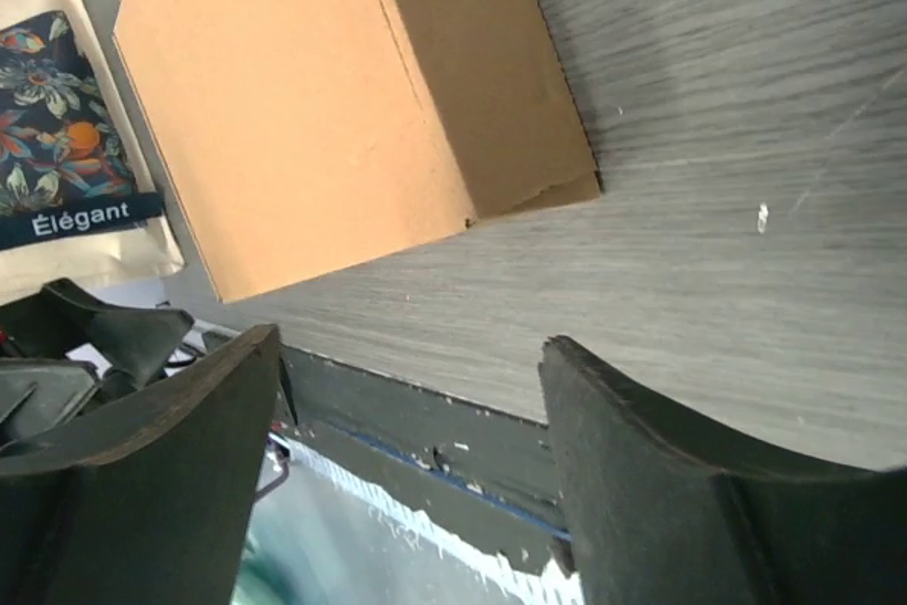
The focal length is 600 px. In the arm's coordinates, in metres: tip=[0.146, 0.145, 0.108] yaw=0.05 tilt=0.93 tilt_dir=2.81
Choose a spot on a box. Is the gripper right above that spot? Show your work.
Box: pixel (345, 69)
Where the gripper would land: (635, 226)
Gap right in the image ≈ -0.073 m
Gap up in the image ≈ 0.047 m
Image right, in the arm's axes = (cos(yaw), sin(yaw)) = (cos(0.05), sin(0.05)) = (0.999, 0.050)
Image up, in the arm's axes = (-sin(yaw), cos(yaw)) = (-0.050, 0.999)
Move = gap right × image right + gap up × image up = -0.073 × (0.999, 0.050) + 0.047 × (-0.050, 0.999) = (-0.075, 0.043) m
New position = tip + move = (0.146, 0.145) + (-0.075, 0.043) = (0.071, 0.188) m
Distance to move = √((-0.075)² + 0.043²) = 0.086 m
Lined up (within 0.02 m)? 0.086 ≥ 0.02, so no
